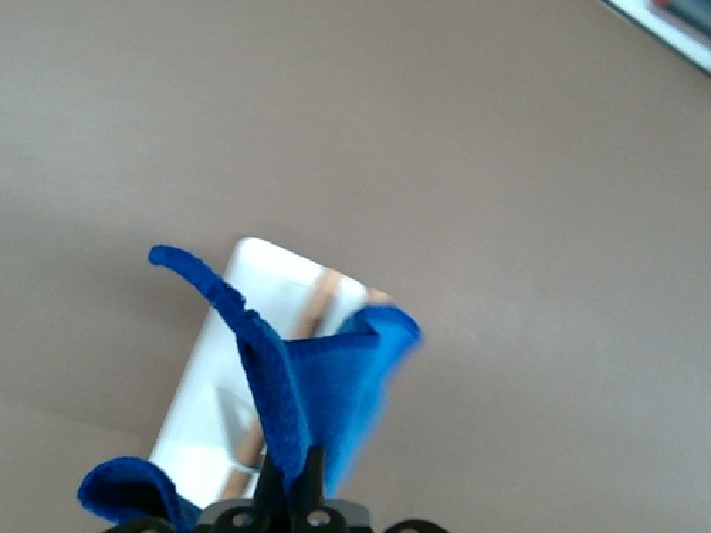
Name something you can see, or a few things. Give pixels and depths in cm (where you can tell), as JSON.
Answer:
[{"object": "white tray", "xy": [210, 387], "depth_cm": 40.9}, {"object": "blue folds", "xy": [295, 370]}]

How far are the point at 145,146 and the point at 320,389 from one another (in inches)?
11.08

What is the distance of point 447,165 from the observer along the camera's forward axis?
473mm

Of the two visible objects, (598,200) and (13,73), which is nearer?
(13,73)

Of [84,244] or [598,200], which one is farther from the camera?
[598,200]

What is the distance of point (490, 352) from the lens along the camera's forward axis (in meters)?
0.498

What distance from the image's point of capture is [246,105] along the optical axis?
0.415 metres

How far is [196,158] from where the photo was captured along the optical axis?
40.5 centimetres

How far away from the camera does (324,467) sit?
14.6 centimetres

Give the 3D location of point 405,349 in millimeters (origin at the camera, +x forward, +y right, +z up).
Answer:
(228, 20, -34)

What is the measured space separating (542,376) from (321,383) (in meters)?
0.387

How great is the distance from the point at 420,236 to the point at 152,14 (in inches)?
10.36

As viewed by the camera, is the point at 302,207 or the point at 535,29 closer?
the point at 302,207

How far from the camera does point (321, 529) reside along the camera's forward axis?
0.112 meters

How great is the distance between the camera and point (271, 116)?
0.422 meters

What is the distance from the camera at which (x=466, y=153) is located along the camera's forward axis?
478 millimetres

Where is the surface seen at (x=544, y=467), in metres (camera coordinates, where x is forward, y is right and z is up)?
(0.526, 0.181, -0.193)

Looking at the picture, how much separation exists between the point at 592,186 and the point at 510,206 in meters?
0.090
